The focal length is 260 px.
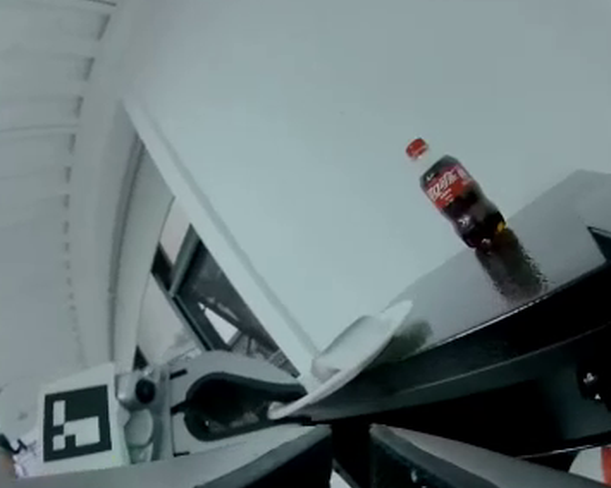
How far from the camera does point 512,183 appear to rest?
14.84 inches

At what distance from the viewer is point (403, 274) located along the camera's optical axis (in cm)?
51.8

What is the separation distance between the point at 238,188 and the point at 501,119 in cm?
64.9

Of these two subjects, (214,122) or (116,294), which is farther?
(116,294)

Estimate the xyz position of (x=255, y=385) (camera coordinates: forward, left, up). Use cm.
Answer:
(18.1, 4.1, -10.7)

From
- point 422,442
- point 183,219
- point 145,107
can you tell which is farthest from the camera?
point 183,219

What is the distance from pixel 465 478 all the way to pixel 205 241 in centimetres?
90.8

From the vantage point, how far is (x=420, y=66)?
43.6 cm

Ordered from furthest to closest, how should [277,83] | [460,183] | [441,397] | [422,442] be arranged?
1. [277,83]
2. [460,183]
3. [441,397]
4. [422,442]

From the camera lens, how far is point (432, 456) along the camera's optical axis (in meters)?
0.059

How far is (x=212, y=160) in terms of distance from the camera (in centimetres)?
80.6

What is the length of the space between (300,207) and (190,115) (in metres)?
0.545

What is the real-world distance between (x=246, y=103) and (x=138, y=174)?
117.6 cm

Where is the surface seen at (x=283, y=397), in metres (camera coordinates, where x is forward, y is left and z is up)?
(0.175, 0.020, -0.114)

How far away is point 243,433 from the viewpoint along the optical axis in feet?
0.496

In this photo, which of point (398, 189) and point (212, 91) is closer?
point (398, 189)

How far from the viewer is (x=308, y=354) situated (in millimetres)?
690

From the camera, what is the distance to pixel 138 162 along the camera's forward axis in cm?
149.5

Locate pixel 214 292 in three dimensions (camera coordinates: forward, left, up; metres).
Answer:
(1.422, 0.512, -0.259)

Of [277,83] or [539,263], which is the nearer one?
[539,263]

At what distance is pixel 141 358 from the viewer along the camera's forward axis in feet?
7.621

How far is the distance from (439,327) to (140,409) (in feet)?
0.696

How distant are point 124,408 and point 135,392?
0.014 metres
